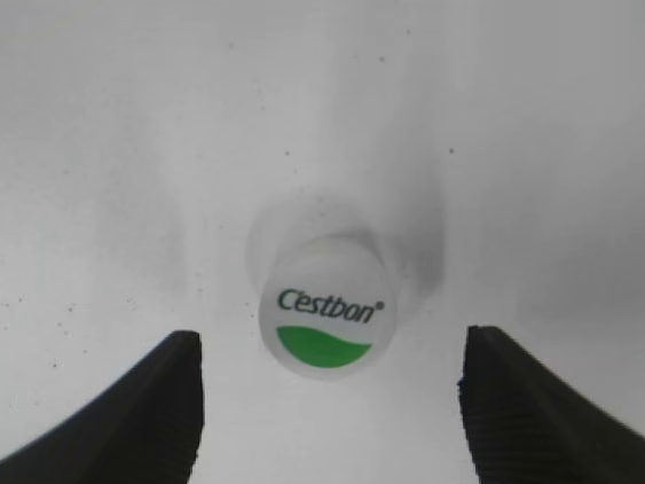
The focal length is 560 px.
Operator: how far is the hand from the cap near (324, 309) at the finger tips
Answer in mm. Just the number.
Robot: 16
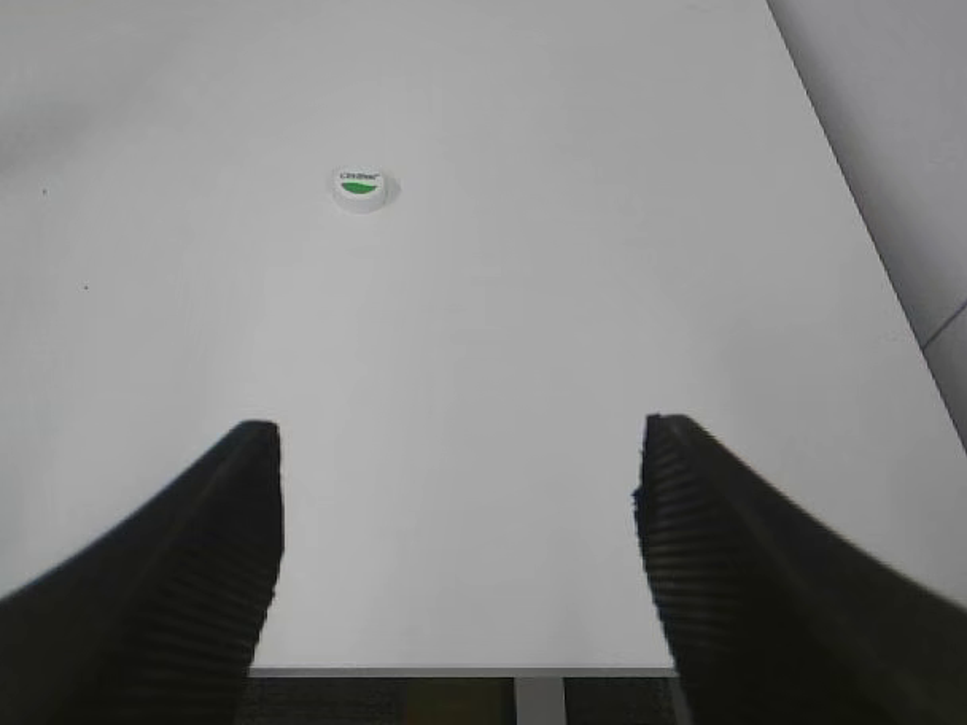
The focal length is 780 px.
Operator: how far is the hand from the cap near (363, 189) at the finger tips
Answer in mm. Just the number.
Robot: 365
